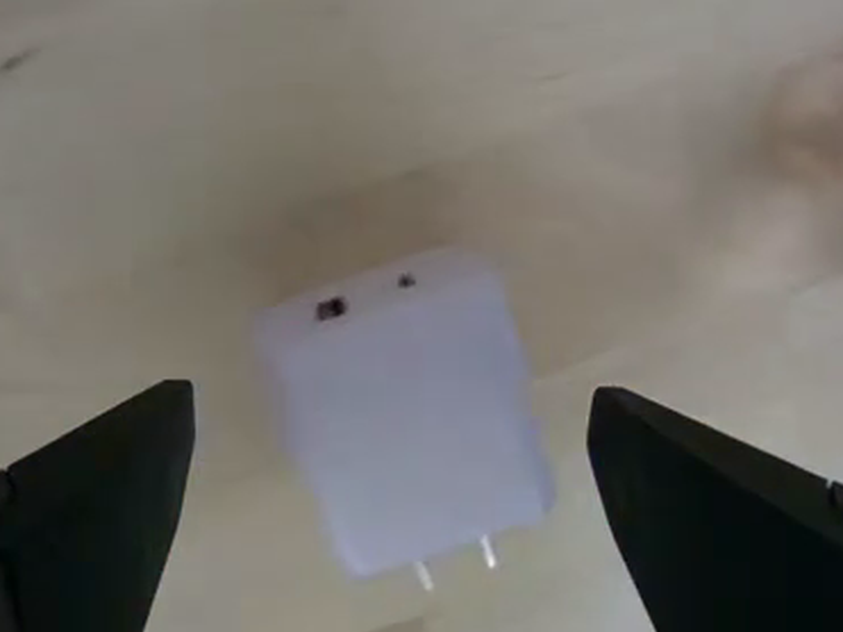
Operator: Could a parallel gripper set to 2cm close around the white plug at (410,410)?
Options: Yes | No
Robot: No
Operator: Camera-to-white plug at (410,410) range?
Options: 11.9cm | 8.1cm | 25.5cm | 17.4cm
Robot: 11.9cm
